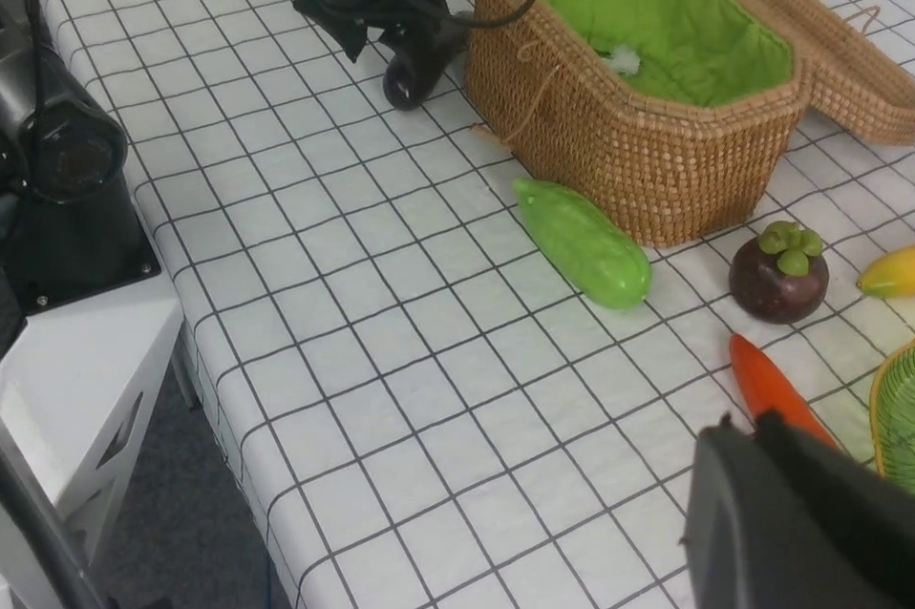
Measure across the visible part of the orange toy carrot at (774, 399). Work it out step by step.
True size ~ 3.2 cm
Edges: (751, 417), (792, 386)
Size in pixels = sqrt((792 - 751)**2 + (417 - 386)**2) = 51 px
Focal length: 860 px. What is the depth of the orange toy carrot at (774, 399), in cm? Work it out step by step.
Depth = focal length * true size / size in pixels = 860 * 3.2 / 51 = 54.0 cm
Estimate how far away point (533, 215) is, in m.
0.637
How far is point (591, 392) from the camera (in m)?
0.574
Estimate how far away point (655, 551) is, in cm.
50.5
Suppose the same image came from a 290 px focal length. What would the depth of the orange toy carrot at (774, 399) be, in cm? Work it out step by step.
Depth = focal length * true size / size in pixels = 290 * 3.2 / 51 = 18.2 cm
